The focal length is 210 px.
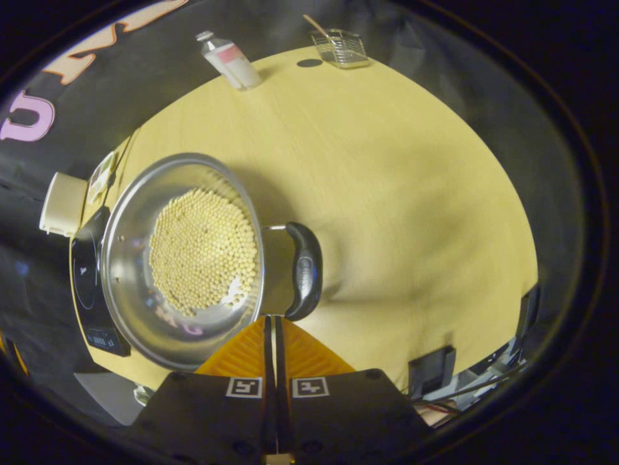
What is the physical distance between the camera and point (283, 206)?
0.793 feet

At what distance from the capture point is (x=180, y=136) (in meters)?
0.322

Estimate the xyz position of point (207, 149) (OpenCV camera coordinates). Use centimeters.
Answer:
(-16.5, -16.2, 29.2)

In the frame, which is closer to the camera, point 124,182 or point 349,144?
point 349,144

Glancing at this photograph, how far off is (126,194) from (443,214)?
42.7 cm

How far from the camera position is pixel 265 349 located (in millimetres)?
95

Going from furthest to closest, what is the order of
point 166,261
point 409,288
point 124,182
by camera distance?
point 124,182
point 166,261
point 409,288

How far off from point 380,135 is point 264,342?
0.288 metres

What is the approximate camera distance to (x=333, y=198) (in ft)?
0.765

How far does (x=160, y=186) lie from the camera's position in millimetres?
230

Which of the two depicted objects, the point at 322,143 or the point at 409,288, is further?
the point at 322,143

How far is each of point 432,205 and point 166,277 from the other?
366 mm

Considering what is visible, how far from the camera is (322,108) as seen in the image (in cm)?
27.1

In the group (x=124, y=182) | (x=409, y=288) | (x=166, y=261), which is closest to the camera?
(x=409, y=288)

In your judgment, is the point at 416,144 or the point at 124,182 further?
the point at 124,182

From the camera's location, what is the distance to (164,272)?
0.784ft

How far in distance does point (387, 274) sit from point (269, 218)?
0.152 meters

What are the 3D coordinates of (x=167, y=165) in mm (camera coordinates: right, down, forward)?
(-177, -101, 206)

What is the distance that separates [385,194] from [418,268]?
9.9cm

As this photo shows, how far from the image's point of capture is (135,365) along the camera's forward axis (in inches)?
9.07

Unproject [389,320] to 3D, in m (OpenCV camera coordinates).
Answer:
(0.089, 0.104, 0.192)

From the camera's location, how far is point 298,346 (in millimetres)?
101

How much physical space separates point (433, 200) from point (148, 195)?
380 mm
